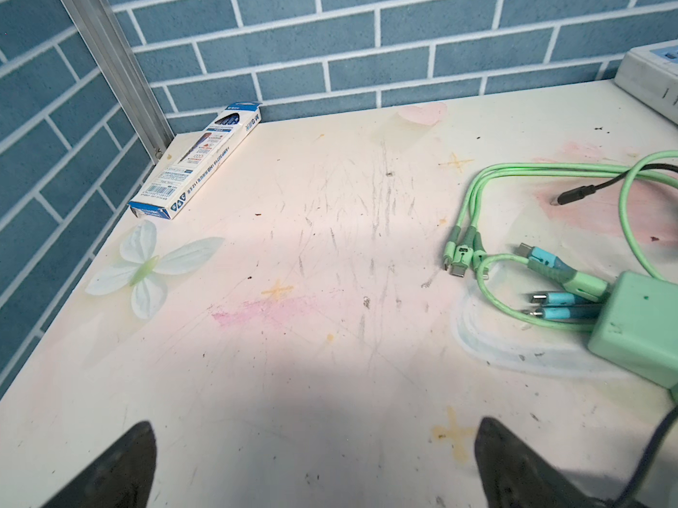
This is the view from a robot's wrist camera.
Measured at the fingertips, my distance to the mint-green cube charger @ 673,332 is 174 mm.
